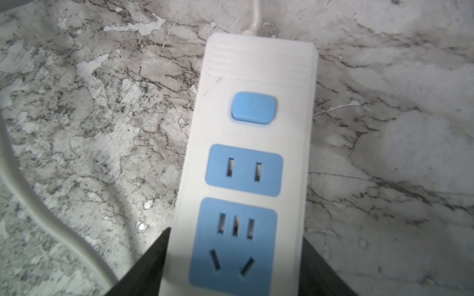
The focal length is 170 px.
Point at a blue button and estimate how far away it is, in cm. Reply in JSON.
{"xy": [254, 107], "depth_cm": 7.3}
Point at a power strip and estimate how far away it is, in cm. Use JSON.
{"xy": [234, 252], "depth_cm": 6.5}
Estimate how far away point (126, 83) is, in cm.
12.7
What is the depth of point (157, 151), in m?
0.116
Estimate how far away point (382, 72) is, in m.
0.115
